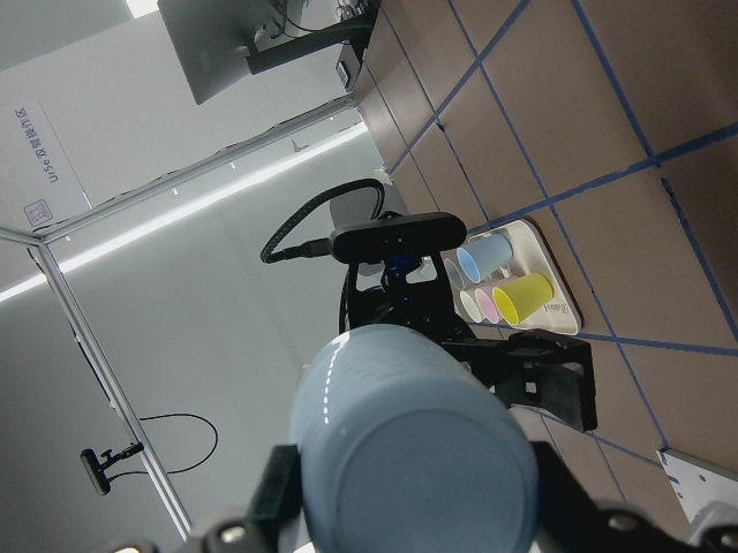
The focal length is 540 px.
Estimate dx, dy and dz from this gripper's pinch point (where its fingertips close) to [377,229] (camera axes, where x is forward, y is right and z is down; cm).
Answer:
(17.3, -0.8, -8.7)

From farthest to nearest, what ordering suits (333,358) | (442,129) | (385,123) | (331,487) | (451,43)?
(385,123) → (442,129) → (451,43) → (333,358) → (331,487)

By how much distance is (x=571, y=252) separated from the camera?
32.82 inches

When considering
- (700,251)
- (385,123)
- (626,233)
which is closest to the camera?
(700,251)

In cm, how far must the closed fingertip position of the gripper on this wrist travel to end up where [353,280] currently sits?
20.9

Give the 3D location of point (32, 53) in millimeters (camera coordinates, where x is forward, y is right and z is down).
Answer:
(2569, -1633, -1078)

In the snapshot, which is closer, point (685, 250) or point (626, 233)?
point (685, 250)

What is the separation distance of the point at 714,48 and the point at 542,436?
1.108 meters

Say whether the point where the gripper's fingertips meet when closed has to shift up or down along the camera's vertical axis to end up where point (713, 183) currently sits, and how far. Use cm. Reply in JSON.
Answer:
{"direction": "up", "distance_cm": 15.0}

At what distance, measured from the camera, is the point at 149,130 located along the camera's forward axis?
101.90 inches

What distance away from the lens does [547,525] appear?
0.130m

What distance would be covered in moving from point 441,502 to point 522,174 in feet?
2.591

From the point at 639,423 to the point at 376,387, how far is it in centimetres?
89.2

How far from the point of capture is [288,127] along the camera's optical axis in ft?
5.030

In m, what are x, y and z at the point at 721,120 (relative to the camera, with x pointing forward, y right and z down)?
(0.489, 0.321, -0.143)

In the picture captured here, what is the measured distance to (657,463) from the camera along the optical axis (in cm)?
89.3

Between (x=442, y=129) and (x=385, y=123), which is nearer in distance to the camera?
(x=442, y=129)

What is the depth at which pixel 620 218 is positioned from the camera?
68.6 centimetres

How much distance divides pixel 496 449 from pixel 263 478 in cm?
5.9

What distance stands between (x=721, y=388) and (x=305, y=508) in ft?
2.274

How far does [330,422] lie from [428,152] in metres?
1.100

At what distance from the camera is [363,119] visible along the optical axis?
1510 mm

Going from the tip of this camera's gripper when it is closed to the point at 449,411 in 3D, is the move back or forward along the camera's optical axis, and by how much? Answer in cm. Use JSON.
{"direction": "back", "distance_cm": 2.4}

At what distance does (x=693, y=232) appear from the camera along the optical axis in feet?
1.915

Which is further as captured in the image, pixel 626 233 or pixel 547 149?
pixel 547 149

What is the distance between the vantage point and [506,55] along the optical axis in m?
0.750

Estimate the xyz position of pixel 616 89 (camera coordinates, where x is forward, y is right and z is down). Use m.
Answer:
(0.590, 0.270, -0.207)
